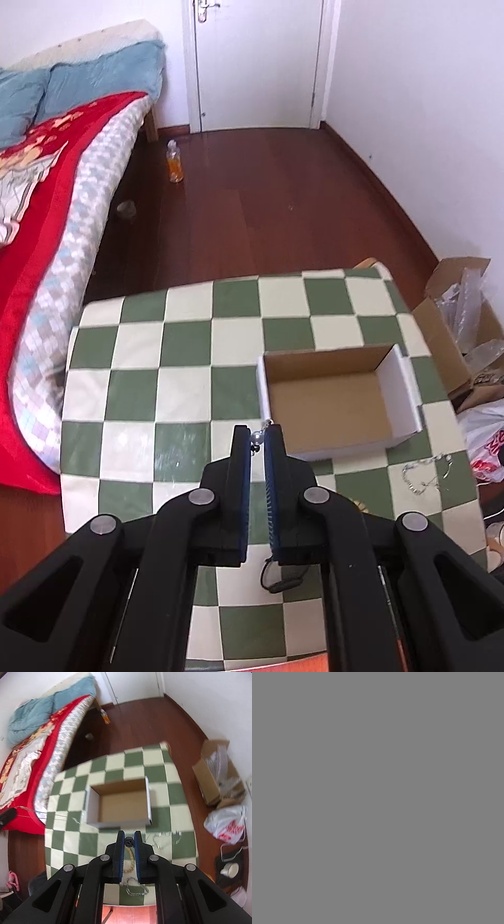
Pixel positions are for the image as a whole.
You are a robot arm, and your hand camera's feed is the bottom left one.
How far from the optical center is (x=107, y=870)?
6.6 cm

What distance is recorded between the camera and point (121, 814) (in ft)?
1.236

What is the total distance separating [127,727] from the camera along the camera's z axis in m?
1.272

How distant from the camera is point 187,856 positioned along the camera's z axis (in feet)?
0.903

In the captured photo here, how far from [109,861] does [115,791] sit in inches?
13.14

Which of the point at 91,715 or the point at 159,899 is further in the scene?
the point at 91,715

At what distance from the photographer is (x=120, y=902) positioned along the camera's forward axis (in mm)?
261

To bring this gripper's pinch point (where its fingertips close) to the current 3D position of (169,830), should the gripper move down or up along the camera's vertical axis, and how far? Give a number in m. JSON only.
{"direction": "down", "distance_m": 0.049}

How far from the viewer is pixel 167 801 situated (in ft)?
1.166

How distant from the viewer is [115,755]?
19.21 inches

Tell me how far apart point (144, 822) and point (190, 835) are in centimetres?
14.4

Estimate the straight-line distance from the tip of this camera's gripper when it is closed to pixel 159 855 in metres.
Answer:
0.226

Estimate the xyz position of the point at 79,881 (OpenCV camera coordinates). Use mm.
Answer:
(-29, 51, 57)

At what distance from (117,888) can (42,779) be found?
64.3 centimetres

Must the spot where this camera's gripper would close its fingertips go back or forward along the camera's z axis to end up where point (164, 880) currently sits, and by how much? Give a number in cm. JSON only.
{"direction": "back", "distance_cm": 7.8}

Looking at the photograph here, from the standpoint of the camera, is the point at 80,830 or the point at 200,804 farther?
the point at 200,804

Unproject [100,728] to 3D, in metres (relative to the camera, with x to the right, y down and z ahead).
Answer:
(-0.359, -0.973, 1.427)

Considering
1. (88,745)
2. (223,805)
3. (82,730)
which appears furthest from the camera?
(82,730)

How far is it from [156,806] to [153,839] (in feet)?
0.327

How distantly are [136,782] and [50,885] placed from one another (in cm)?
33.0

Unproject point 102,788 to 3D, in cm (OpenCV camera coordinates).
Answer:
(-7.6, -2.9, 38.3)

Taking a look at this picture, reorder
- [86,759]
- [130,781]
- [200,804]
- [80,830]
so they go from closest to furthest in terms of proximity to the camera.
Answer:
[130,781], [80,830], [200,804], [86,759]

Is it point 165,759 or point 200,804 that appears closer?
point 165,759

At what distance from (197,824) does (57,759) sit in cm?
101.0

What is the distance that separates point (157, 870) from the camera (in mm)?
60

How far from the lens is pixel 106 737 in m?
1.283

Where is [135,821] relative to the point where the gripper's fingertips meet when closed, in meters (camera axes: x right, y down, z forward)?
(0.019, 0.017, 0.171)
